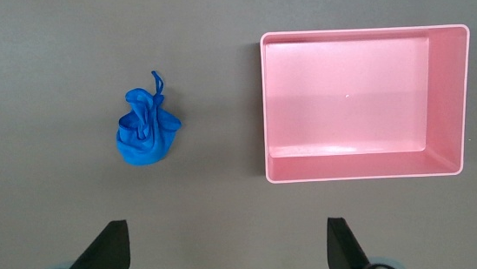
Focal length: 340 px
The pink opaque bin seen at (x=363, y=103) measures 0.33 m across.
